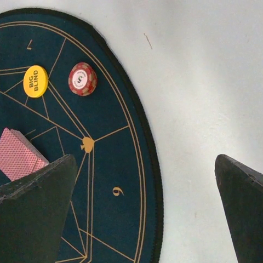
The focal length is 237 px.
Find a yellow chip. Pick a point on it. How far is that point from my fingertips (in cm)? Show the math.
Where the fingertips would meet: at (144, 160), depth: about 14.9 cm
Yellow chip: at (35, 81), depth: about 36.5 cm
Forward = object depth - fingertip depth = 36.5 - 14.9 = 21.6 cm
Right of the fingertips: about -17.0 cm
Down from the fingertips: about -9.6 cm
Total distance = sqrt(forward^2 + right^2 + down^2) = sqrt(21.6^2 + (-17.0)^2 + (-9.6)^2) = 29.1 cm
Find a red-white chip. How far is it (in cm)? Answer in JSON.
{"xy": [82, 78], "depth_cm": 31.6}
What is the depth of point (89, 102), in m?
0.326
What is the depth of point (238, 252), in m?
0.113
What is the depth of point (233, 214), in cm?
11.8
